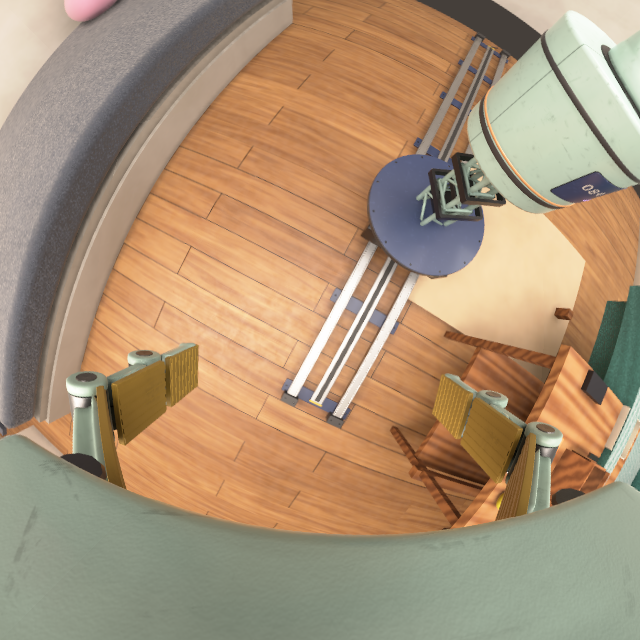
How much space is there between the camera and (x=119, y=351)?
1186 mm

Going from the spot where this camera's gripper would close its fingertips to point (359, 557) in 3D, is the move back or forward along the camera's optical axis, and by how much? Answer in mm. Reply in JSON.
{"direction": "back", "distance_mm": 173}

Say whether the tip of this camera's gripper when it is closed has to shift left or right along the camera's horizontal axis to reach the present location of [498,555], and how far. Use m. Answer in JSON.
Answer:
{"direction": "right", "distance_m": 0.021}

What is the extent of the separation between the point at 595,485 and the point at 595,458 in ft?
0.326

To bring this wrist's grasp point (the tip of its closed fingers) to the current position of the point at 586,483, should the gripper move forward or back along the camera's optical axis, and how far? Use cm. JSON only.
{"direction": "forward", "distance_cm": 30.7}

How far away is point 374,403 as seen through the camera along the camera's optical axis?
4.156ft

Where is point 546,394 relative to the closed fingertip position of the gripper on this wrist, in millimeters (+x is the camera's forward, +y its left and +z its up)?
(344, -567, -142)

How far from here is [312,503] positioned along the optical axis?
4.240 feet

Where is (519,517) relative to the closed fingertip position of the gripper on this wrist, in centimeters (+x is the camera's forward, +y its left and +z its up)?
(-16.8, -2.9, 1.6)

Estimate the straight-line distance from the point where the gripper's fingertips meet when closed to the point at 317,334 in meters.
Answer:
1.036

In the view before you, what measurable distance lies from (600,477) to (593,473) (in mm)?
33

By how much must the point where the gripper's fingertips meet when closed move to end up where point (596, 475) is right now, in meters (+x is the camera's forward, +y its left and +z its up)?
(0.287, -0.850, -0.434)

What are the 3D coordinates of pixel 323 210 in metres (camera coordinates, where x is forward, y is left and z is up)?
(1.194, -0.015, 0.482)

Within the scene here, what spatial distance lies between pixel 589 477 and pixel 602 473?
0.161 feet

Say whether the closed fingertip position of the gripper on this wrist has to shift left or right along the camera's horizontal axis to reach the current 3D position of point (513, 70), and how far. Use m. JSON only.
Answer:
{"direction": "right", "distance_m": 0.323}

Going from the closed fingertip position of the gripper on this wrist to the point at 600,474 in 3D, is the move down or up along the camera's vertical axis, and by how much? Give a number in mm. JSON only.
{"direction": "down", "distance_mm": 426}

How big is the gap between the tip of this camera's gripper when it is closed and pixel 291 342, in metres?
1.041

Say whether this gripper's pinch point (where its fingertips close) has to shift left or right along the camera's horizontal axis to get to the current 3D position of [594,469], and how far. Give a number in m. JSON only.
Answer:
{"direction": "right", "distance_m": 0.855}

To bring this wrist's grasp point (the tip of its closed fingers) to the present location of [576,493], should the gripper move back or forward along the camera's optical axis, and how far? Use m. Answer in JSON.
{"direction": "back", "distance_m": 0.163}

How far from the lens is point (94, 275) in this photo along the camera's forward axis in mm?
1038
